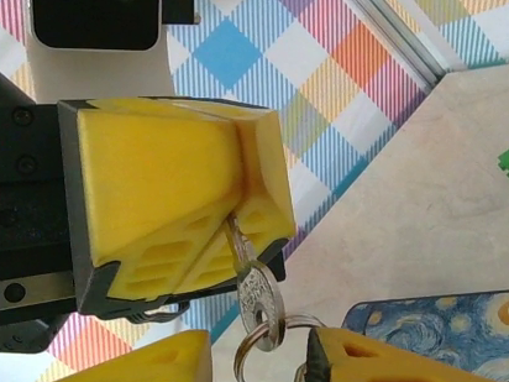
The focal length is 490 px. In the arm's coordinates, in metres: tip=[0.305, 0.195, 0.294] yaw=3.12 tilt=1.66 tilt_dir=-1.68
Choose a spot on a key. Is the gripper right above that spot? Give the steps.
Key: pixel (256, 284)
Going straight down, the gripper lands at: (260, 355)
Offset right in the image ≈ 0.009 m
Offset up in the image ≈ 0.003 m
Image right, in the arm's axes = (cos(yaw), sin(yaw)) = (cos(3.12), sin(3.12)) = (-1.000, 0.022)
Image up, in the arm's axes = (-sin(yaw), cos(yaw)) = (-0.022, -1.000)
Move = offset right × image right + offset up × image up = 0.009 × (-1.000, 0.022) + 0.003 × (-0.022, -1.000) = (-0.009, -0.003) m
Goal = tip + move = (0.305, 0.195) + (-0.009, -0.003) = (0.296, 0.192) m
Length of the move = √((-0.009)² + (-0.003)²) = 0.009 m
Lined up (within 0.02 m)? 0.009 < 0.02, so yes
